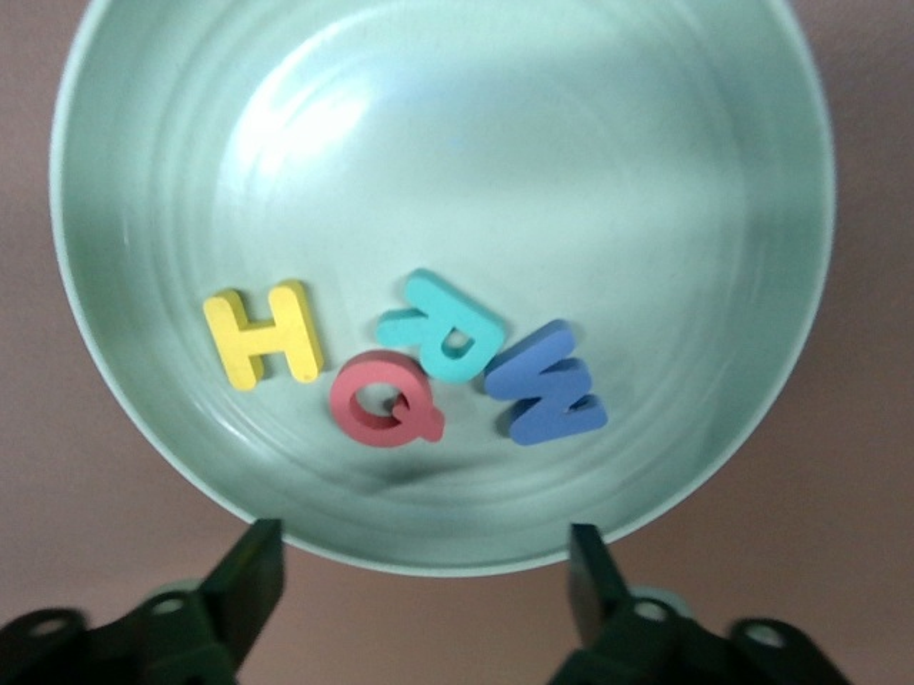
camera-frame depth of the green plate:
0.153 m
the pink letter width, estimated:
0.033 m
